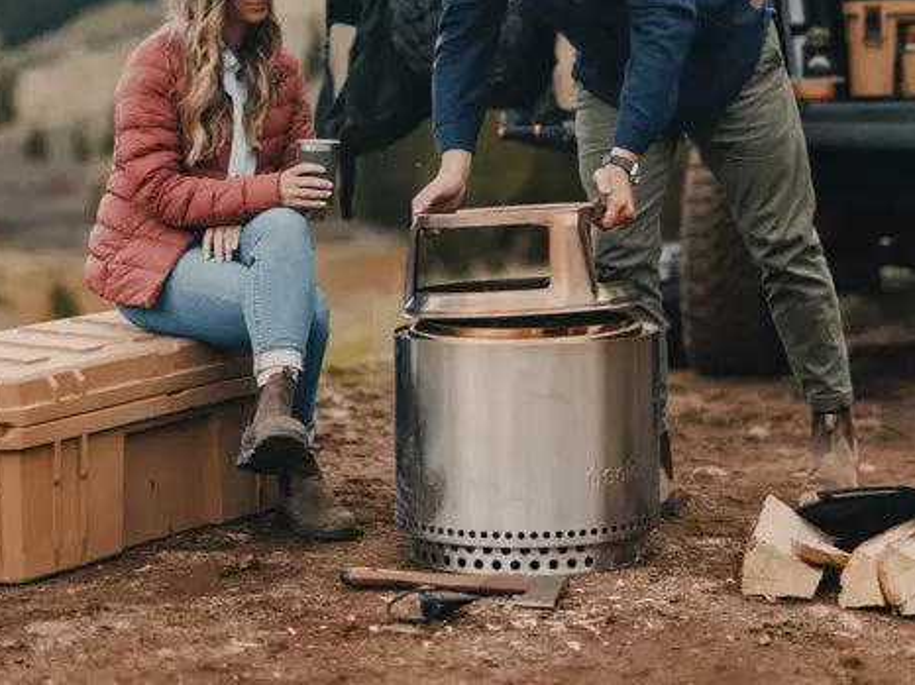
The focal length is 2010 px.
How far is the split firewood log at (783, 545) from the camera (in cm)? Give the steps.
Edges: (794, 510), (744, 597)
Real size ≈ 20.0 cm
Size in the image = √((794 - 744)² + (597 - 510)²) = 100 px
Distance = focal length · real size / size in the image = 2010 · 20.0 / 100 = 402.0 cm
